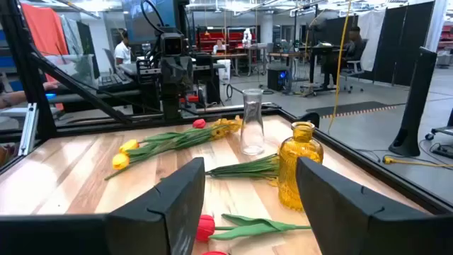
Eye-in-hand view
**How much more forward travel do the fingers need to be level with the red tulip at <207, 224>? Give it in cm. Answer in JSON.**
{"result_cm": 13.3}

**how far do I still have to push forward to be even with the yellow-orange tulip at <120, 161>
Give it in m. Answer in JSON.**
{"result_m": 0.320}

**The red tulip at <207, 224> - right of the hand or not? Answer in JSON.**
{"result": false}

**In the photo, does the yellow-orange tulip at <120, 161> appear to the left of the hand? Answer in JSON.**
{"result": true}

